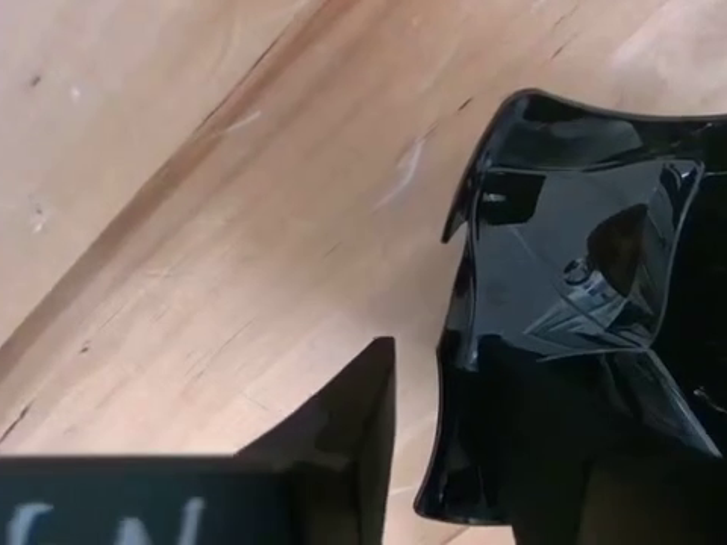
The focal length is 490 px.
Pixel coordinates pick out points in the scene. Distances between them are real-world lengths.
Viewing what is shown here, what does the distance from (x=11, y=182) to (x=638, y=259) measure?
4.64 inches

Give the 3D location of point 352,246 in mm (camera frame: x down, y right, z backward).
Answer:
(-6, -2, -107)

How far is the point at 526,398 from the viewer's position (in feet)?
0.249

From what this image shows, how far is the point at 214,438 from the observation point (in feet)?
0.422

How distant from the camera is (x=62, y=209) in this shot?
0.097 metres

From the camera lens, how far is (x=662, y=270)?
90mm

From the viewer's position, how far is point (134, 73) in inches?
3.46

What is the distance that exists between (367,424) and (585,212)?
0.056 m

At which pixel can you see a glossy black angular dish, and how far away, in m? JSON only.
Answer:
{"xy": [589, 288], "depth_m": 0.090}

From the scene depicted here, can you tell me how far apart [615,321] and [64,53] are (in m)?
0.109

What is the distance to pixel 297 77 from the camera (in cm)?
9.1

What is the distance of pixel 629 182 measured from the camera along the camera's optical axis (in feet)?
0.285

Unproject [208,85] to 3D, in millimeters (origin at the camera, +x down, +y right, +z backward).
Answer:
(-34, -28, -90)

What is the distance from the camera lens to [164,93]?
0.090 metres

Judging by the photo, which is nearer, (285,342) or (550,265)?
(550,265)

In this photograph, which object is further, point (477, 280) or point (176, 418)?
point (176, 418)

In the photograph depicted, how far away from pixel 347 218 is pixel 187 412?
6.4 cm

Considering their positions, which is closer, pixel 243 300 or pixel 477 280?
pixel 477 280
